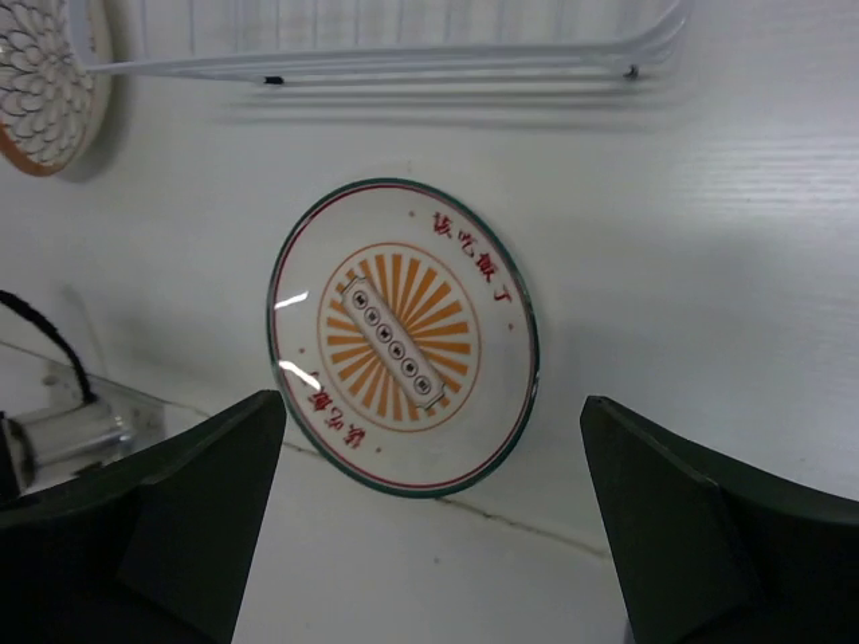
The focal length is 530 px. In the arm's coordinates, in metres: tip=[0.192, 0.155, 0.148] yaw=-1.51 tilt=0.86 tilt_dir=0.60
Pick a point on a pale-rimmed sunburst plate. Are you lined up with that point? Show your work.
Pale-rimmed sunburst plate: pixel (404, 329)
Going straight down, the gripper lands at: (585, 330)
Gap right in the picture ≈ -0.115 m
Gap up in the picture ≈ -0.007 m
Picture right, in the arm's axes = (cos(yaw), sin(yaw)) = (cos(-1.51), sin(-1.51)) = (0.061, -0.998)
Picture up, in the arm's axes = (-sin(yaw), cos(yaw)) = (0.998, 0.061)
Move = gap right × picture right + gap up × picture up = -0.115 × (0.061, -0.998) + (-0.007) × (0.998, 0.061) = (-0.014, 0.114) m
Target = tip + move = (0.192, 0.155) + (-0.014, 0.114) = (0.178, 0.269) m
Length of the move = √((-0.014)² + 0.114²) = 0.115 m
Lined up (within 0.02 m)? 0.115 ≥ 0.02, so no
